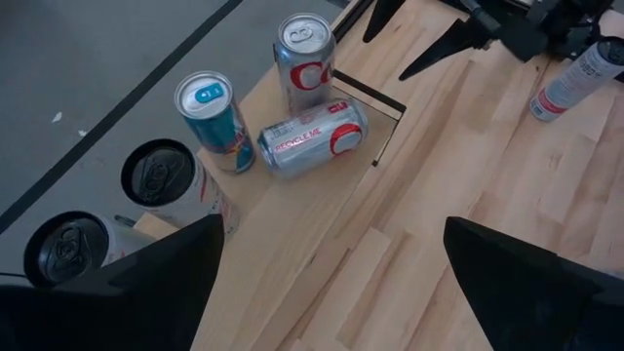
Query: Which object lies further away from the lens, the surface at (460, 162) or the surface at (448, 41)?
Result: The surface at (460, 162).
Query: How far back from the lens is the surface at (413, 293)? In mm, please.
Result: 488 mm.
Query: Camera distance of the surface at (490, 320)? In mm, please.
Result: 85 mm.
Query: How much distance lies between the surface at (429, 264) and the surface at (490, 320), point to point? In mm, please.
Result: 451 mm.
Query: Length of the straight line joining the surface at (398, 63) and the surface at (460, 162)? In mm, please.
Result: 238 mm.
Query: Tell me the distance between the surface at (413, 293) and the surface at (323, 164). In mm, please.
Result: 258 mm.
